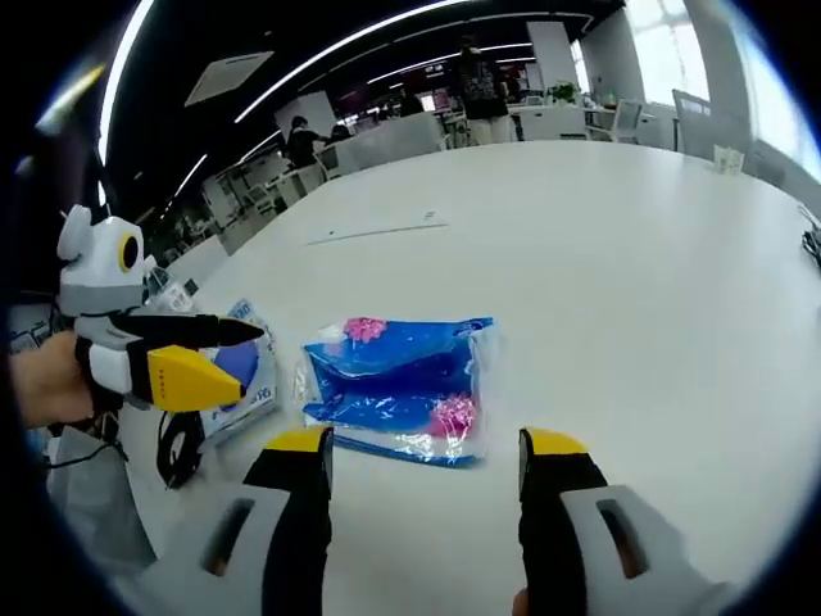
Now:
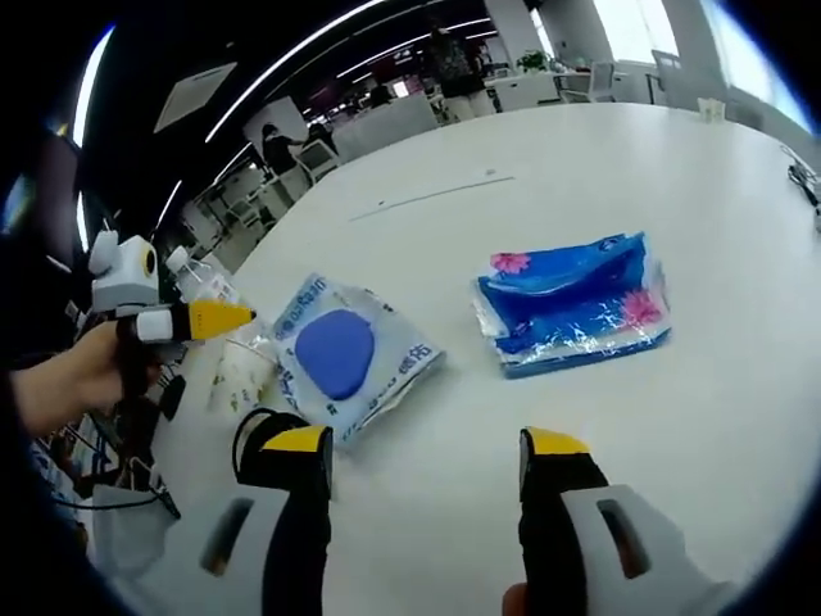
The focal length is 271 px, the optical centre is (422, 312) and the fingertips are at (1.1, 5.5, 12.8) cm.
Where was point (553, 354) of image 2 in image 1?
[346, 434]
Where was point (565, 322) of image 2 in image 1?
[373, 407]
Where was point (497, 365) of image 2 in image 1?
[302, 424]
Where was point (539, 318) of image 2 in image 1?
[350, 396]
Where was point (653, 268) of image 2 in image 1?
[485, 375]
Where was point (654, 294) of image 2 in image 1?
[476, 406]
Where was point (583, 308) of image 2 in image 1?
[406, 396]
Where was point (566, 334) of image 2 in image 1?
[367, 420]
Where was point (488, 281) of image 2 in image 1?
[312, 350]
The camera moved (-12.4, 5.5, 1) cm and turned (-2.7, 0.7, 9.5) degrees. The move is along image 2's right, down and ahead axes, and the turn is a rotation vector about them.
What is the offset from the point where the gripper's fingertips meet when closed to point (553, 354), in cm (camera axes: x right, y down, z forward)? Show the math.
In image 1: (346, 434)
Lens distortion: too large to triangulate
Estimated depth ~ 15.8 cm
Right of the camera ~ 8.4 cm
Down from the camera ~ 2.7 cm
Offset = (right, down, depth) - fingertips = (8.4, 2.7, 15.8) - (1.1, 5.5, 12.8) = (7.3, -2.8, 3.0) cm
Would closing now pinch that exact spot? no
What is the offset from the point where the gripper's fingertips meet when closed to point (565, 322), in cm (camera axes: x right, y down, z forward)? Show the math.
In image 1: (373, 407)
Lens distortion: too large to triangulate
Estimated depth ~ 16.6 cm
Right of the camera ~ 9.7 cm
Down from the camera ~ 0.7 cm
Offset = (right, down, depth) - fingertips = (9.7, 0.7, 16.6) - (1.1, 5.5, 12.8) = (8.6, -4.8, 3.8) cm
Would closing now pinch that exact spot? no
